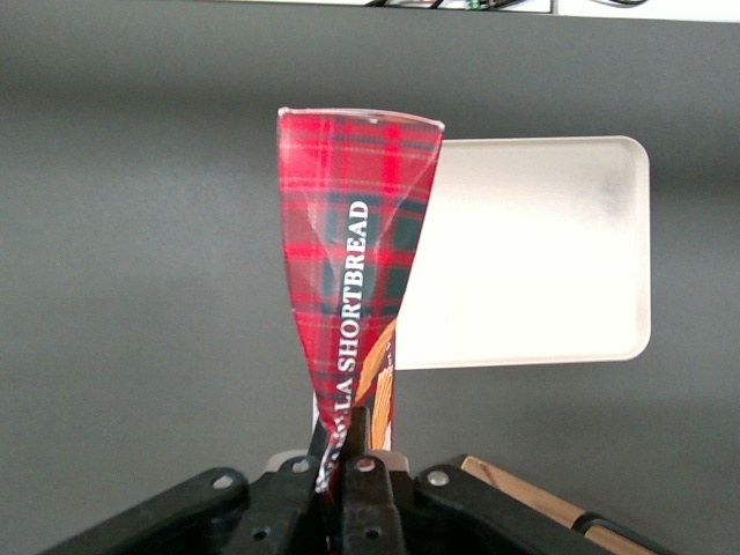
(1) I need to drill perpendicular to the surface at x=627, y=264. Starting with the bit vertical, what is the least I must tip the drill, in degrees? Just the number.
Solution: 0
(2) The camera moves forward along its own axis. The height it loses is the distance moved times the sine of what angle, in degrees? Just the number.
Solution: 88
